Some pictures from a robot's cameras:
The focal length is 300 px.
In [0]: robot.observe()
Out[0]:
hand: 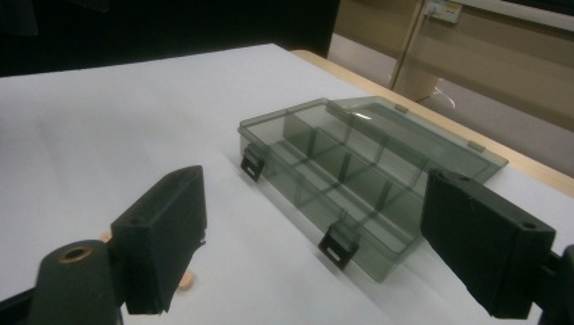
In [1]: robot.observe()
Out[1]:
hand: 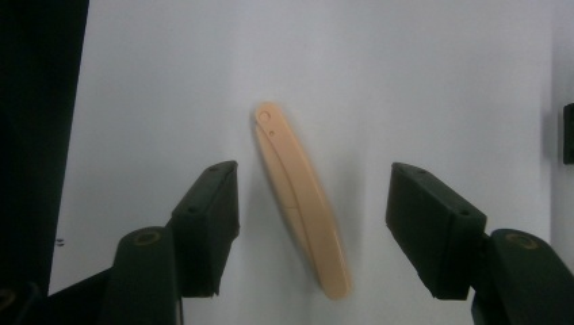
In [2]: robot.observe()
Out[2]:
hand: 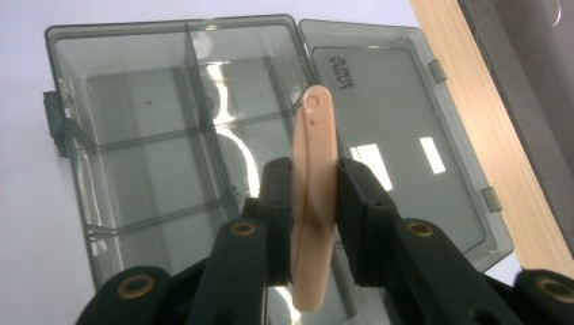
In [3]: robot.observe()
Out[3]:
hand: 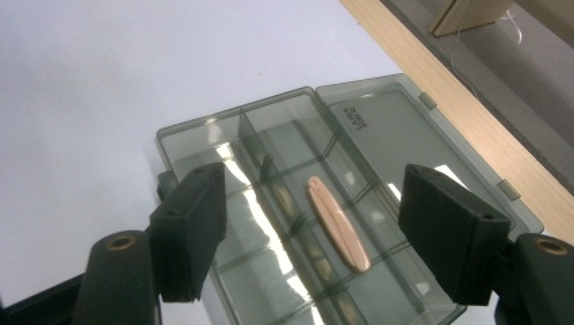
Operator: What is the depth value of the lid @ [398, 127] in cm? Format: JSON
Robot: {"estimate_cm": 28.8}
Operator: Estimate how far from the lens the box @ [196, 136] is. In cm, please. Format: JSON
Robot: {"estimate_cm": 22.5}
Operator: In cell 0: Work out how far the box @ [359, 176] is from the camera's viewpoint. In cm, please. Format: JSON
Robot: {"estimate_cm": 28.8}
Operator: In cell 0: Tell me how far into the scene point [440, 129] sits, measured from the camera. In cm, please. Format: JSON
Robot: {"estimate_cm": 41.3}
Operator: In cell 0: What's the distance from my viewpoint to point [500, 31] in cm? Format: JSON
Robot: {"estimate_cm": 121.7}
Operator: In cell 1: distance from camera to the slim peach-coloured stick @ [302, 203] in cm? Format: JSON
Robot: {"estimate_cm": 11.3}
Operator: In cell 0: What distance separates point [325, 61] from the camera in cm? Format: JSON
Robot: {"estimate_cm": 66.5}
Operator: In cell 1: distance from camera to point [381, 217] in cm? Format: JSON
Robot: {"estimate_cm": 12.5}
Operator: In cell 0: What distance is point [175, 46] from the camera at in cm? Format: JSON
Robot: {"estimate_cm": 85.5}
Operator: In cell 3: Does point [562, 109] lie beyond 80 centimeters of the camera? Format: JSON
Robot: {"estimate": true}
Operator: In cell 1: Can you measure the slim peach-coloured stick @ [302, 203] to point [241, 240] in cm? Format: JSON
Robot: {"estimate_cm": 3.0}
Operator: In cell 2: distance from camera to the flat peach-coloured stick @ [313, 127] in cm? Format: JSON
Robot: {"estimate_cm": 8.3}
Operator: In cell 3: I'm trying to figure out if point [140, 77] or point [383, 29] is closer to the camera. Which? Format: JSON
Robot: {"estimate": "point [140, 77]"}
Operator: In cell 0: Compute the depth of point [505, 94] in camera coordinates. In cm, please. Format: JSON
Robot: {"estimate_cm": 122.2}
